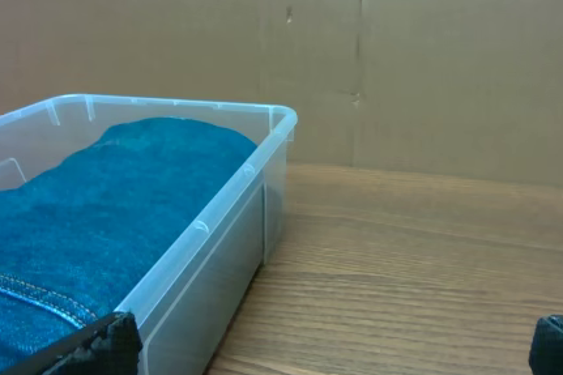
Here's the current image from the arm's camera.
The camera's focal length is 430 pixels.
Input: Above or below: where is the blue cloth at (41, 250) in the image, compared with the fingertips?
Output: The blue cloth at (41, 250) appears above the fingertips in the image.
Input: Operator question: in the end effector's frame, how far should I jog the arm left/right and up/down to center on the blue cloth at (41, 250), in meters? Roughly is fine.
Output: Go 0.16 meters to the left and 0.06 meters down.
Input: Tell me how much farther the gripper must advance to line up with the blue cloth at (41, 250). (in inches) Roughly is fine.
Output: 5 inches or so.
